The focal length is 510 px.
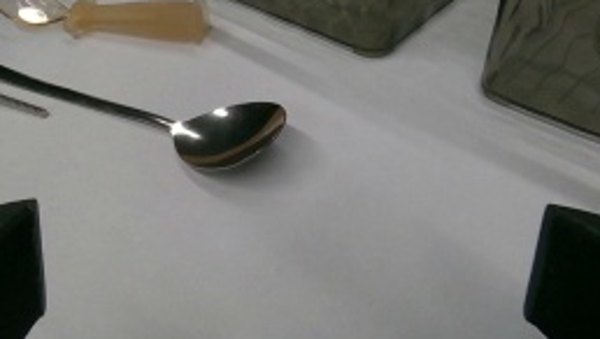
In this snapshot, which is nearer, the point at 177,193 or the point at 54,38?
the point at 177,193

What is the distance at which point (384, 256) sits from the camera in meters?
0.16

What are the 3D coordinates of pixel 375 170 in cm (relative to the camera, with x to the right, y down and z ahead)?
(2.6, 0.0, 18.5)

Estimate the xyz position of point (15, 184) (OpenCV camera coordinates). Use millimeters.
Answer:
(-113, 6, 188)

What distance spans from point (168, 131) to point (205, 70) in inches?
1.64

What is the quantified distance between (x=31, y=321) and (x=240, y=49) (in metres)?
0.18

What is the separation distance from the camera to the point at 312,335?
0.14 meters

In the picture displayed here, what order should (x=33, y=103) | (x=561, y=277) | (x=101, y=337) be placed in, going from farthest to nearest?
(x=33, y=103) > (x=101, y=337) > (x=561, y=277)

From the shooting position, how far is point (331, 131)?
200 millimetres

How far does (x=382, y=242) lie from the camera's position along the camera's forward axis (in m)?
0.16

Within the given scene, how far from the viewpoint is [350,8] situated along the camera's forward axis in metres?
0.22

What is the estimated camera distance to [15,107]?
8.73 inches

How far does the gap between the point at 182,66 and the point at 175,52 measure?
13mm

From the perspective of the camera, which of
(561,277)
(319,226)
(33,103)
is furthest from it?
(33,103)

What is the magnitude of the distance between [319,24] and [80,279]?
0.505 feet

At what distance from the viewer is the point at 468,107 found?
20.6 cm

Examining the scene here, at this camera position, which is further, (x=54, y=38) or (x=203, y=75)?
(x=54, y=38)

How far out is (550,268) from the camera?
86 millimetres

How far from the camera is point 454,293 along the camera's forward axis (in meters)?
0.15

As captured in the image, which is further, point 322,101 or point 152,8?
point 152,8

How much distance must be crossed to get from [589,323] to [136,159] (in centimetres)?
15.9

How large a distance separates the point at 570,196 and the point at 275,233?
0.10 metres

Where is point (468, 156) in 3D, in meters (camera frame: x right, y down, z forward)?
(0.059, -0.004, 0.188)
